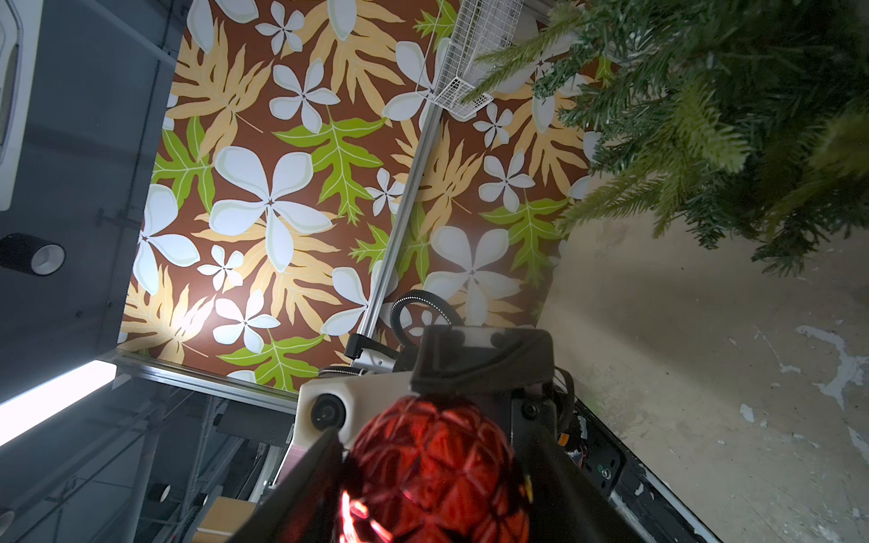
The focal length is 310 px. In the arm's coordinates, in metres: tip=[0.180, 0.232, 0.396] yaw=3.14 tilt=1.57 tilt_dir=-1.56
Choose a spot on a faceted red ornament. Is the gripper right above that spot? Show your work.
Faceted red ornament: pixel (432, 479)
Where the gripper would land: (434, 444)
Gap right in the image ≈ 0.014 m
Gap up in the image ≈ -0.019 m
Image right, in the arm's axes = (cos(yaw), sin(yaw)) = (cos(3.14), sin(3.14)) = (-1.000, 0.002)
Image up, in the arm's axes = (-sin(yaw), cos(yaw)) = (-0.002, -1.000)
Move = gap right * image right + gap up * image up = 0.014 * (-1.000, 0.002) + (-0.019) * (-0.002, -1.000) = (-0.014, 0.019) m
New position = tip + move = (0.180, 0.232) + (-0.014, 0.019) = (0.166, 0.251) m
Distance to move = sqrt((-0.014)^2 + 0.019^2) = 0.024 m
Lined up (within 0.02 m)? 0.024 >= 0.02, so no
